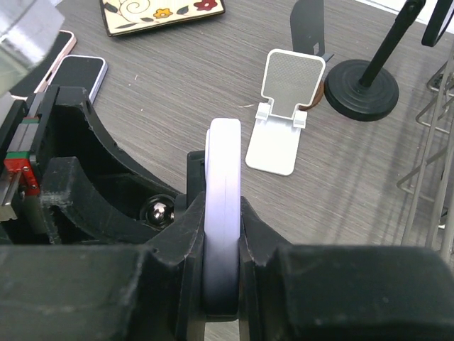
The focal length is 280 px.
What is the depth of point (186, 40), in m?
0.480
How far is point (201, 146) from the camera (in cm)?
39.3
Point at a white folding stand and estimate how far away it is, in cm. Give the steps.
Pixel: (292, 78)
Edges: (272, 173), (298, 53)
Span in pixels = sqrt((298 - 272)^2 + (173 - 53)^2) = 123 px
True span: about 14.9 cm
Depth = focal length * true span / span in pixels = 280 * 14.9 / 123 = 33.9 cm
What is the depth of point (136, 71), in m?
0.450
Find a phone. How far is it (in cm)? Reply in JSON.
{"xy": [84, 71], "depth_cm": 43.7}
